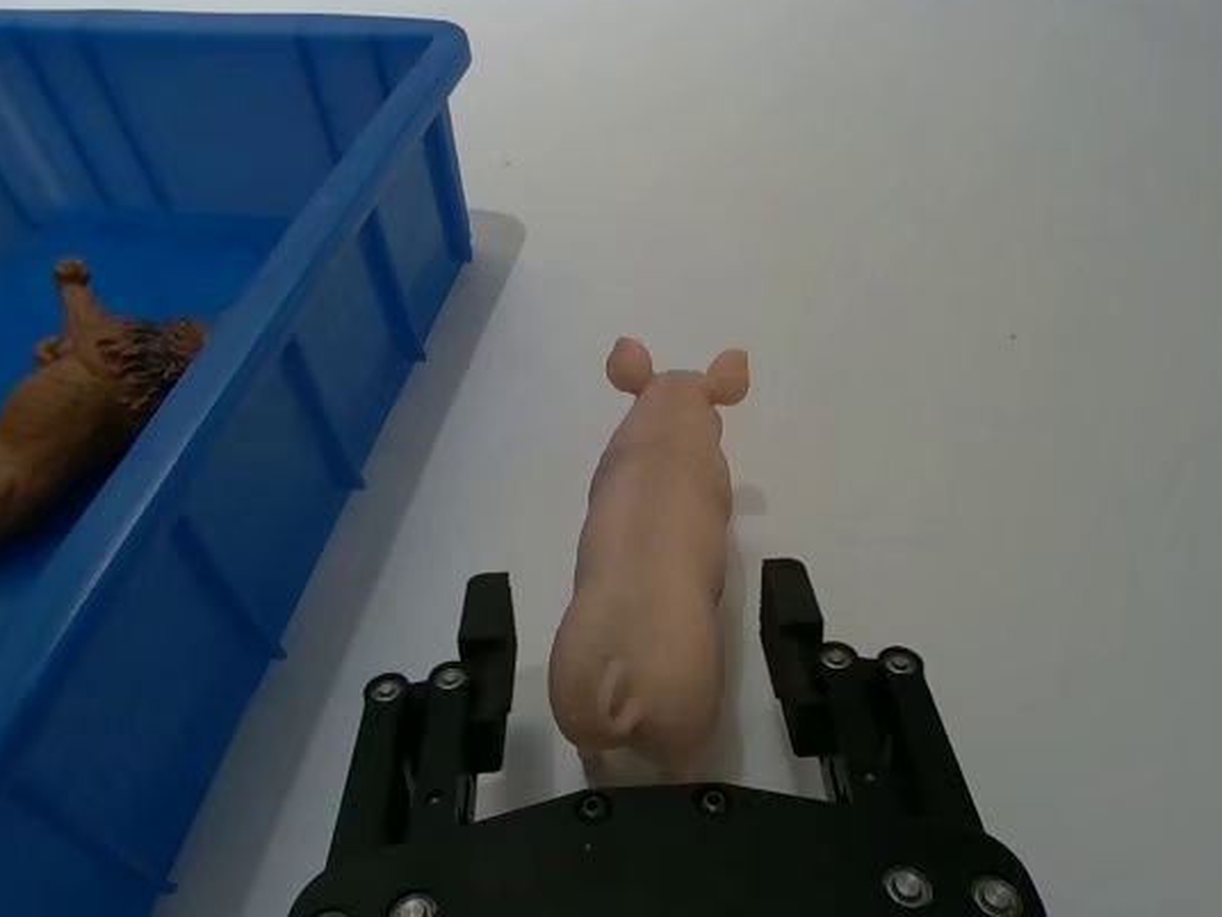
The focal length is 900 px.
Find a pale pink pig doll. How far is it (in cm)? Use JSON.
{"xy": [639, 642], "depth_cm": 14.4}
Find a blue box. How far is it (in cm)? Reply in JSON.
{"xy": [247, 174], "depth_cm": 30.1}
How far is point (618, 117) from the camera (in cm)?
35.8
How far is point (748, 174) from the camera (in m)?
0.326
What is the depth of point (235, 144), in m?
0.293
